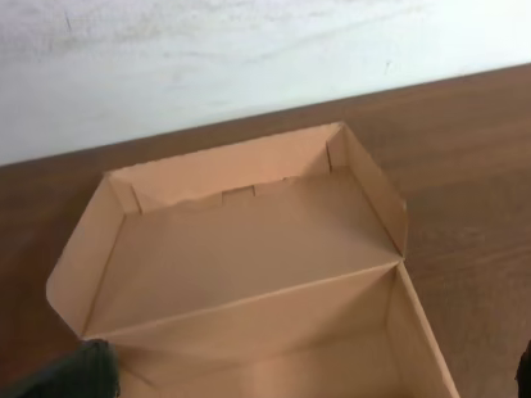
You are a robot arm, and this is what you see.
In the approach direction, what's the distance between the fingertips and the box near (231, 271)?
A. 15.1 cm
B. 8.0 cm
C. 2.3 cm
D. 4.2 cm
A
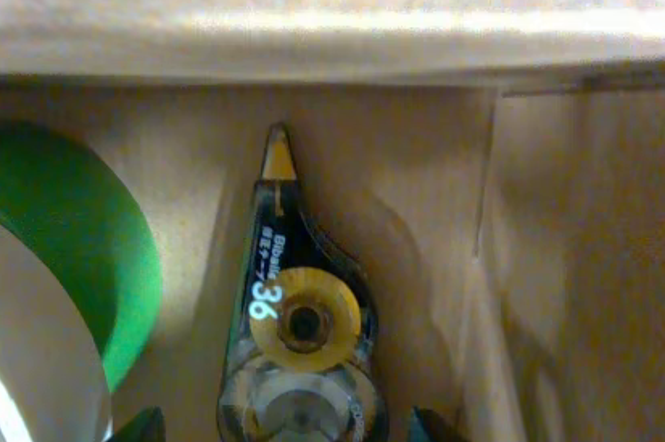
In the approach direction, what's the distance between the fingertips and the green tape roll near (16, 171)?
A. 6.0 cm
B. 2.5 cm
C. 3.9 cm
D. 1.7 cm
C
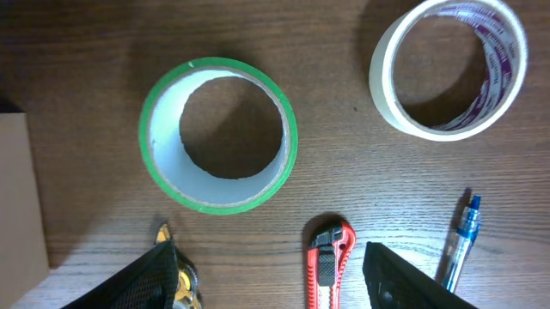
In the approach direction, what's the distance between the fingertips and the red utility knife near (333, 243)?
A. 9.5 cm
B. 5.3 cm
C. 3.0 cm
A
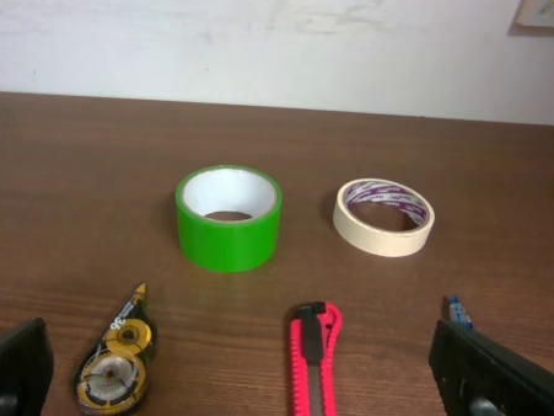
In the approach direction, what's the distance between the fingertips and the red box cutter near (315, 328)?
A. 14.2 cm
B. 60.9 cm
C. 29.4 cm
A
